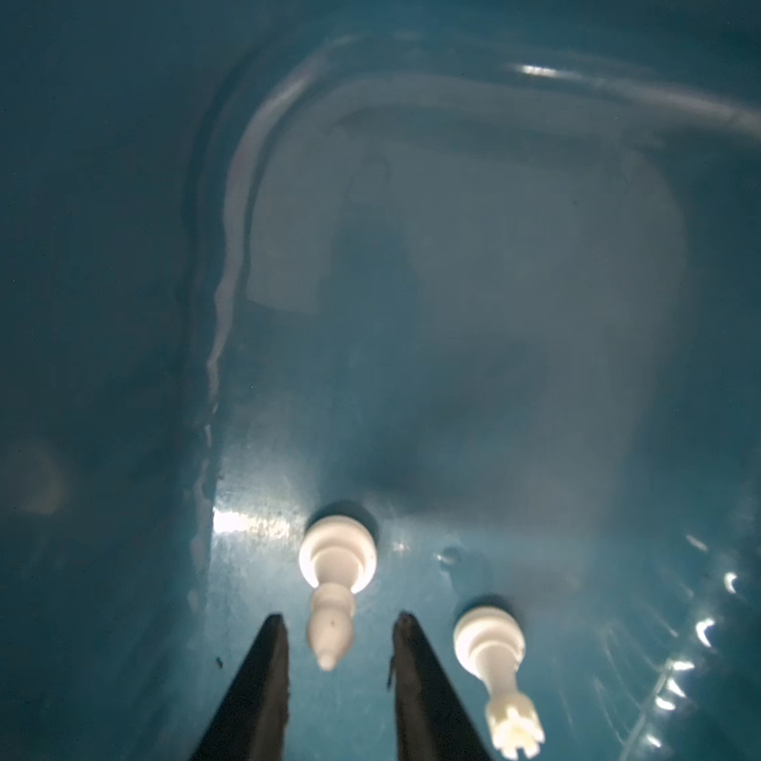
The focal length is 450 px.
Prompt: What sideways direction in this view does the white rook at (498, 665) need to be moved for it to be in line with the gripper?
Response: left

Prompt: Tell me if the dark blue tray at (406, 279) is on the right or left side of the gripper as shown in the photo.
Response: right

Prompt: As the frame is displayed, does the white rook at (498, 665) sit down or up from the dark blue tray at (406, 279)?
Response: down

